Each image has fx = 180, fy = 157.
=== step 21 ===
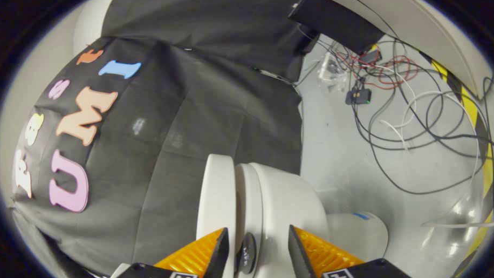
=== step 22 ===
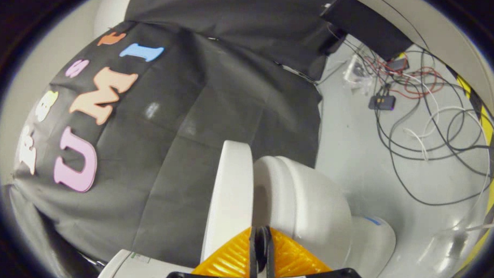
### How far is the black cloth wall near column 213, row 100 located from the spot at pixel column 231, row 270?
They're about 0.820 metres apart.

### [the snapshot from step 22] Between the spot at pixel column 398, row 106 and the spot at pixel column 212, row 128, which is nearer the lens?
The spot at pixel column 398, row 106 is nearer the lens.

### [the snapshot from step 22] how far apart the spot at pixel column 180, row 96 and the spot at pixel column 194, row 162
Estimated: 0.369 metres.

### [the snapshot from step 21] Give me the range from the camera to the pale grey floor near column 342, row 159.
0.541 metres, roughly.

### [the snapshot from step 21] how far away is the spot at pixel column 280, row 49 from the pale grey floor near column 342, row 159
About 0.985 metres.

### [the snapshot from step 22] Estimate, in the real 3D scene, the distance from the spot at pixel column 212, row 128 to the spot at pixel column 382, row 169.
Roughly 0.667 metres in a straight line.

